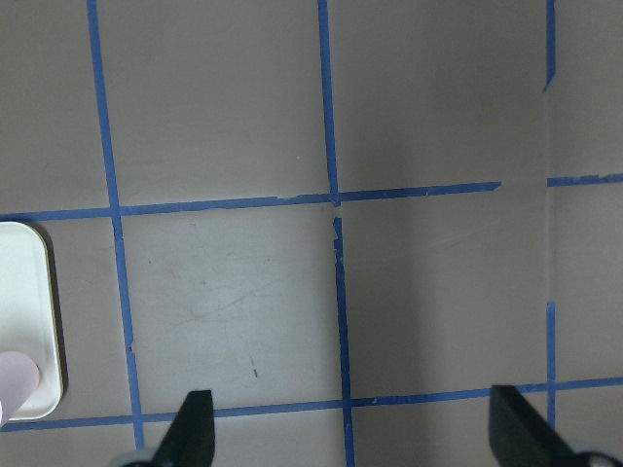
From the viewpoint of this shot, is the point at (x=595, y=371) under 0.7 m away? yes
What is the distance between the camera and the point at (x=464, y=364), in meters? 0.526
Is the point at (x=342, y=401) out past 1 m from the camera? no
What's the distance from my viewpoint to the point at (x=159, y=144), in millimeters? 488
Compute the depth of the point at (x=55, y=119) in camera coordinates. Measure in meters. 0.481
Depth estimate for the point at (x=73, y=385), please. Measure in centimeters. 51.3
